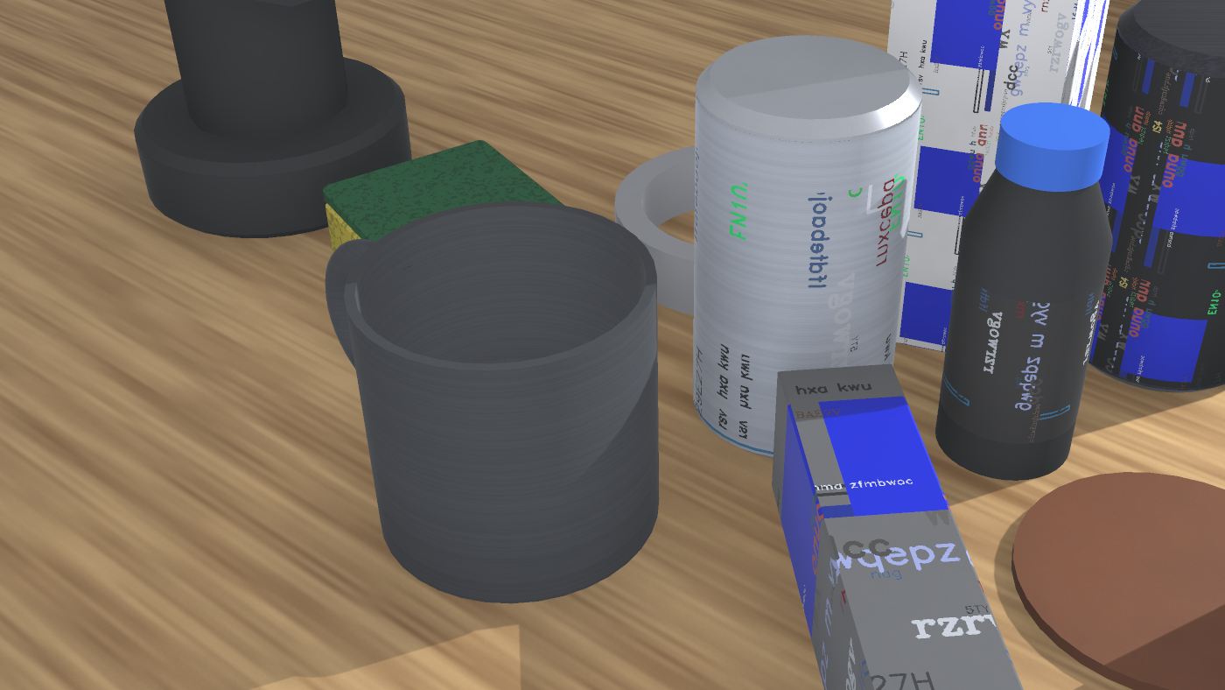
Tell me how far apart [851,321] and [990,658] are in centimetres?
12.8

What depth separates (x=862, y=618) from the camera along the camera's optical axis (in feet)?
1.12

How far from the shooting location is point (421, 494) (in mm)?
397

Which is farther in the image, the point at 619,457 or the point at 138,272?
the point at 138,272

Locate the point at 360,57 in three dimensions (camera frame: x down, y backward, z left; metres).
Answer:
(-0.149, -0.733, 0.130)

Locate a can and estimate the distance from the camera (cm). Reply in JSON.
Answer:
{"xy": [796, 220], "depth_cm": 40.5}

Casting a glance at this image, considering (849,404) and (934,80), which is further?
(934,80)

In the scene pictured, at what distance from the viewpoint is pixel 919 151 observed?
0.47 meters

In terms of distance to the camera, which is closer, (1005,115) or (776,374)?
(1005,115)

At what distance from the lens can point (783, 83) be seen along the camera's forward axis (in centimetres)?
41.0

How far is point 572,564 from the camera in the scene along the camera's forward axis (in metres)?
0.41

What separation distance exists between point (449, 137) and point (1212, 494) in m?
0.37

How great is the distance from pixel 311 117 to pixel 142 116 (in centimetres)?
7.7

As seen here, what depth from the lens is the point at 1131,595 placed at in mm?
402

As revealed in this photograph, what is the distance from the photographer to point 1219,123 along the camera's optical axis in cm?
42.4

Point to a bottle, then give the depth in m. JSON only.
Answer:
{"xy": [1026, 296], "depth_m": 0.411}

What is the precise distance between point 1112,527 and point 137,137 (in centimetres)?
41.2

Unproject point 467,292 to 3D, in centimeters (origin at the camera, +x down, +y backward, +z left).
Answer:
(-1.7, -44.7, 4.6)

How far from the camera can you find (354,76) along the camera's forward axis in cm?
63.0
